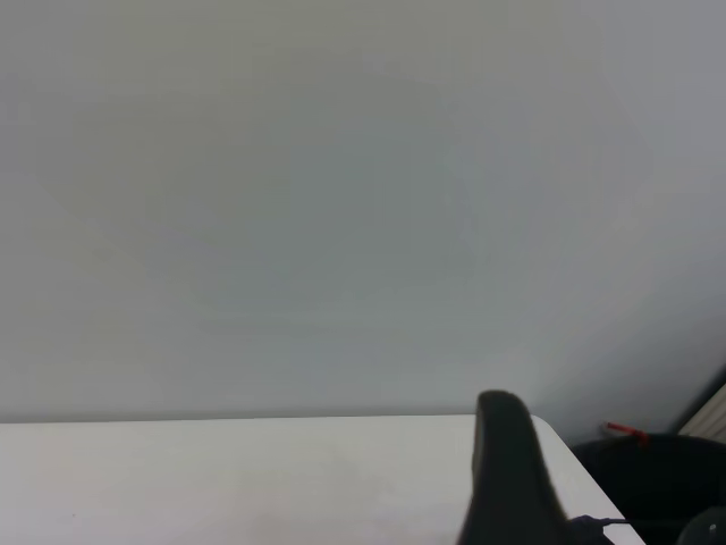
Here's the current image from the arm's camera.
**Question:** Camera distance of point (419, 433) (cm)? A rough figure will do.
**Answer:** 93

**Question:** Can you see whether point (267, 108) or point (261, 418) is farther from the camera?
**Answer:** point (261, 418)

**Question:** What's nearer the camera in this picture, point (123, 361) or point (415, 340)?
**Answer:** point (123, 361)

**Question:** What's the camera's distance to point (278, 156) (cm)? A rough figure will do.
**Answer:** 60

